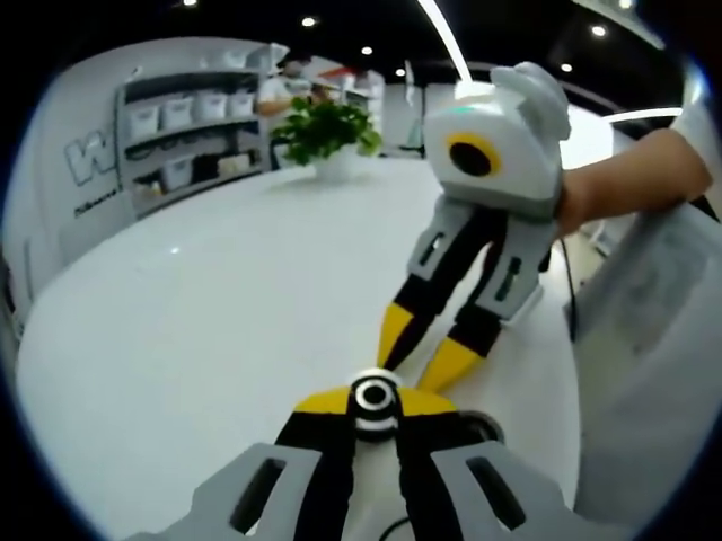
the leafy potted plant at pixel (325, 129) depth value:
60.9 centimetres
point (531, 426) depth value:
10.7 centimetres
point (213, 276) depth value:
25.8 centimetres
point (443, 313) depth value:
20.8 centimetres
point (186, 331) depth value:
17.6 centimetres
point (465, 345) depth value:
11.6 centimetres
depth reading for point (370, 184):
71.5 centimetres
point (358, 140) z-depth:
65.6 centimetres
